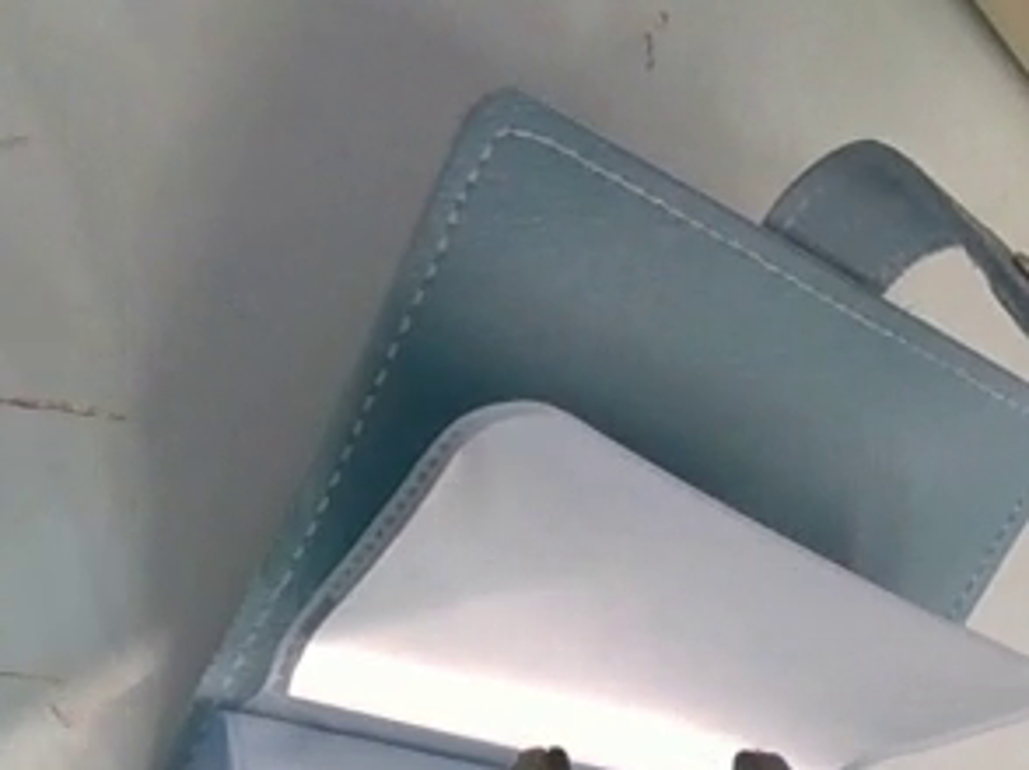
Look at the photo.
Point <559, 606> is 0.027 m above the table.
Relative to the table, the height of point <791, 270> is 0.039 m.
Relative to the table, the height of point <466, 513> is 0.032 m.
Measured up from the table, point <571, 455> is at 0.044 m.
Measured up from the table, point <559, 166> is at 0.033 m.
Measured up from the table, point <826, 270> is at 0.040 m.
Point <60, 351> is 0.000 m above the table.
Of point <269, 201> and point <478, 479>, point <269, 201> is lower.
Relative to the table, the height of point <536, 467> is 0.041 m.
